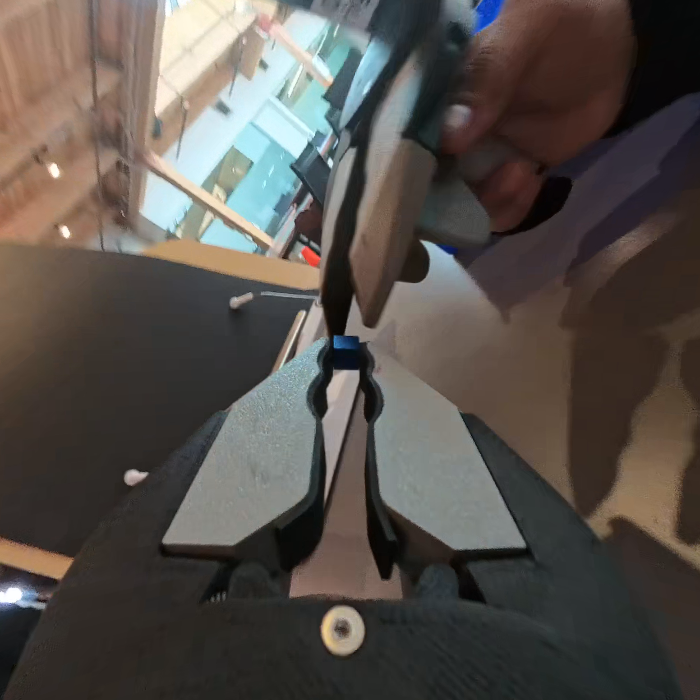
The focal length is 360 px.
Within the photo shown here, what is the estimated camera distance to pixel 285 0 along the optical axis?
0.179m

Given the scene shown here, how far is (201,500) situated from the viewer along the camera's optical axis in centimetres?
7.0

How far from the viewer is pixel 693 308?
165mm

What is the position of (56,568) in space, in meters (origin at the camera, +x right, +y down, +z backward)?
(-0.190, 0.142, -0.222)

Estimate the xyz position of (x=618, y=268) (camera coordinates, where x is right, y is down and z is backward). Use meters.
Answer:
(0.151, -0.044, -0.211)

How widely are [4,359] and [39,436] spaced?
10.3 cm

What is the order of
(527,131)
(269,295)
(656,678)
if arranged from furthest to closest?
1. (269,295)
2. (527,131)
3. (656,678)

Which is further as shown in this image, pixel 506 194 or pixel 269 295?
pixel 269 295

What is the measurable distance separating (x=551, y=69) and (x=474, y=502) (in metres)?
0.191

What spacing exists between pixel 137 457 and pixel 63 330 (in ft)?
0.552

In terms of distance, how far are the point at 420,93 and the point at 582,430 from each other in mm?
160

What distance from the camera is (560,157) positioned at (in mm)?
198

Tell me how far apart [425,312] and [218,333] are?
0.678 ft

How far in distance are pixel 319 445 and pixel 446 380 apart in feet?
0.712

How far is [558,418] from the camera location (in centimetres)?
18.9

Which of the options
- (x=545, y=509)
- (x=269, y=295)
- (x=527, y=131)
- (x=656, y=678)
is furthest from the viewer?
(x=269, y=295)

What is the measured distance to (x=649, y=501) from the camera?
137mm

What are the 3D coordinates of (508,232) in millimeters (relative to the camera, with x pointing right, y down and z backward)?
(91, -66, -216)

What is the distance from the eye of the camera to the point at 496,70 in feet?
0.502

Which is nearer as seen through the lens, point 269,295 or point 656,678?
point 656,678

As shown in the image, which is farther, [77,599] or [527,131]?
[527,131]

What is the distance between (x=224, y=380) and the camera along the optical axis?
1.039 feet

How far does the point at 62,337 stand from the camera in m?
0.341
